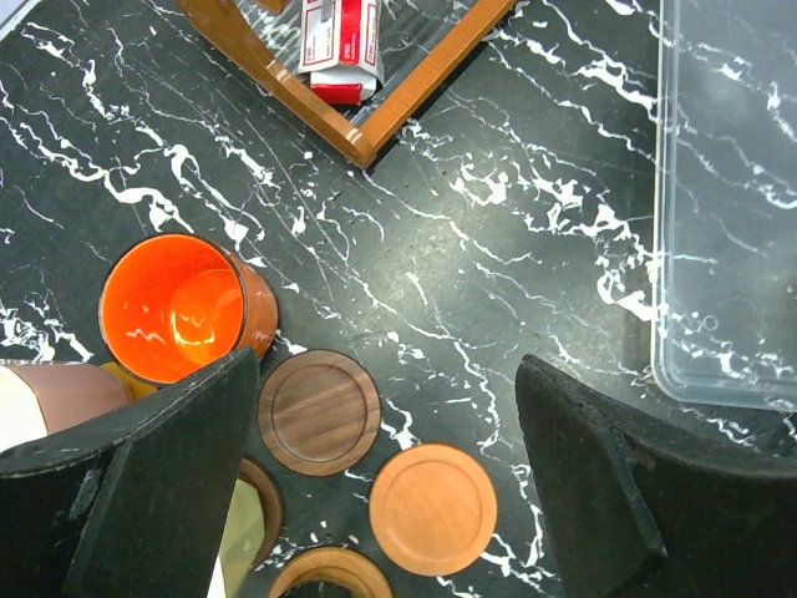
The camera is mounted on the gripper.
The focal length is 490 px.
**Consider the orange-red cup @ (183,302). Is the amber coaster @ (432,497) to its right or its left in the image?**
right

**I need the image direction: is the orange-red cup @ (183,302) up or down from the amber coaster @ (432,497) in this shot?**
up

